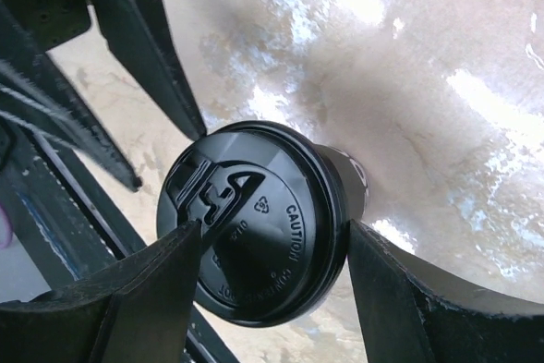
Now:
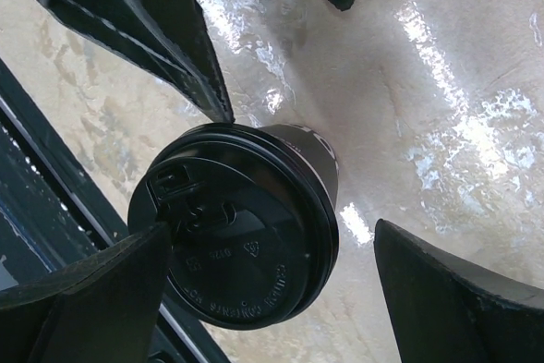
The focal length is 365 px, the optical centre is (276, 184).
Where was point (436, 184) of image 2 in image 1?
[485, 223]
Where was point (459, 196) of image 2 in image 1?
[515, 232]
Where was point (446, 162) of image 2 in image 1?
[489, 199]
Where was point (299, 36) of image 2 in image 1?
[321, 115]
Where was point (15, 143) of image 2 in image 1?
[109, 251]
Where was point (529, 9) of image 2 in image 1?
[522, 42]
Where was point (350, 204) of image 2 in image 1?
hidden
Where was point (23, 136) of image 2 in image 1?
[115, 244]
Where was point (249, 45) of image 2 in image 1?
hidden
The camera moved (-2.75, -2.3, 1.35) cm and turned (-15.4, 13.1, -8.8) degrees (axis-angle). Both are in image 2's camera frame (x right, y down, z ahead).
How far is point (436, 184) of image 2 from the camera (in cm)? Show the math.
Match in image 1: (485, 223)
Lens distortion: small
Without the rotation = (485, 223) rotated by (15.4, -13.1, 8.8) degrees = (385, 148)
Disparity in x = 385 - 436 = -51 px
Pixels from centre = 385 - 276 = 109 px
Depth = (focal length * move right - pixels from centre * move ahead) / disparity = (365 * (-2.75) - 109 * 1.35) / (-51) = (-1003.75 - 147.15) / (-51) = -1150.9 / (-51) = 22.6 cm
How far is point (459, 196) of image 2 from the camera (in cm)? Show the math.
Match in image 1: (515, 232)
Lens distortion: small
Without the rotation = (515, 232) rotated by (15.4, -13.1, 8.8) degrees = (406, 159)
Disparity in x = 406 - 459 = -53 px
Pixels from centre = 406 - 276 = 130 px
Depth = (focal length * move right - pixels from centre * move ahead) / disparity = (365 * (-2.75) - 130 * 1.35) / (-53) = (-1003.75 - 175.5) / (-53) = -1179.25 / (-53) = 22.2 cm
